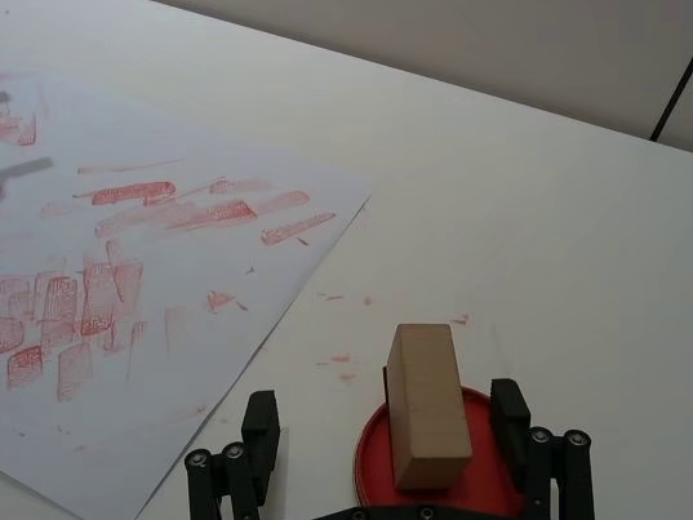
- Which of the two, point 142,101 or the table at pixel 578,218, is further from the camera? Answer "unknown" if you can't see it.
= point 142,101
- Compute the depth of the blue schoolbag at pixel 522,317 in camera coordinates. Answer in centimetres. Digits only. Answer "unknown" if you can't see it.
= unknown
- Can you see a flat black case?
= No
